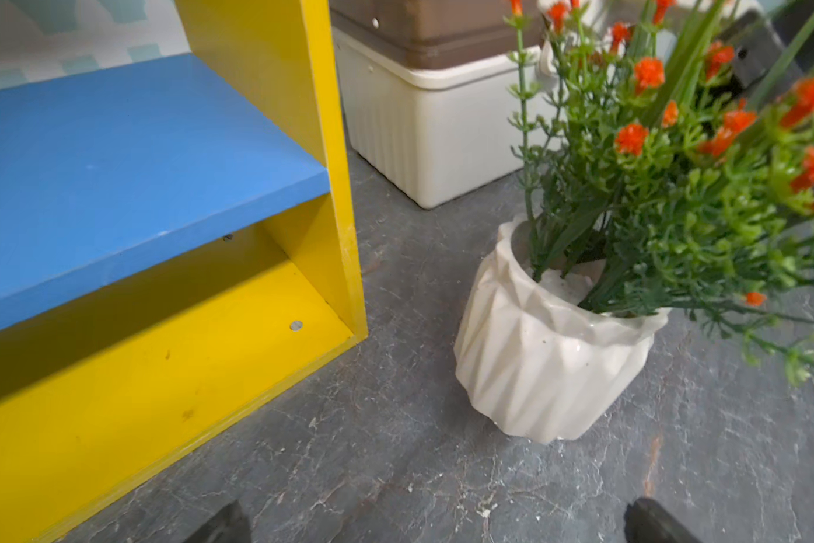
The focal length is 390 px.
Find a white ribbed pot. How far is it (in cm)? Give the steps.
Location: (549, 358)
Opposite edges: (469, 299), (620, 392)
Apparent size = √((620 - 469)² + (392 - 299)²) = 177 px
True size ≈ 8.1 cm
Distance = focal length × true size / apparent size = 390 × 8.1 / 177 = 17.8 cm
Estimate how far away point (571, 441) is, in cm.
27.0
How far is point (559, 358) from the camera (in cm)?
16.8
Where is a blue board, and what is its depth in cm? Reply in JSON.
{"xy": [82, 176], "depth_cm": 18.8}
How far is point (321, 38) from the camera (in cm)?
16.6
